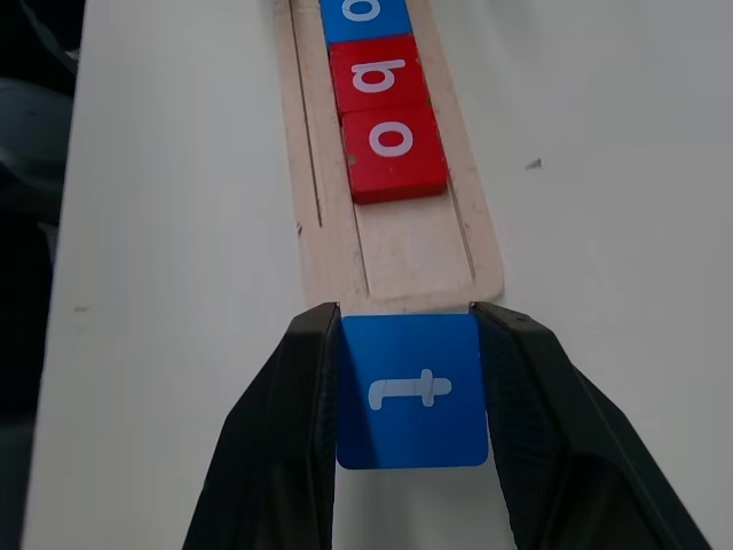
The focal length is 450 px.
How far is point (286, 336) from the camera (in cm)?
8.2
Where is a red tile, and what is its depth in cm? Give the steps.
Position in the image: (393, 148)
Endpoints: (347, 159), (441, 148)
Size in the image = sqrt((441 - 347)^2 + (159 - 148)^2) = 95 px
Real size: about 3.1 cm
Depth = focal length * real size / size in the image = 450 * 3.1 / 95 = 14.7 cm
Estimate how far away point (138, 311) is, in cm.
14.2
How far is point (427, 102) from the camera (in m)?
0.152
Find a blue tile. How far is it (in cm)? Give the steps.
Position in the image: (410, 409)
Endpoints: (410, 315), (412, 466)
Size in the image = sqrt((412 - 410)^2 + (466 - 315)^2) = 151 px
Real size: about 3.0 cm
Depth = focal length * real size / size in the image = 450 * 3.0 / 151 = 8.9 cm
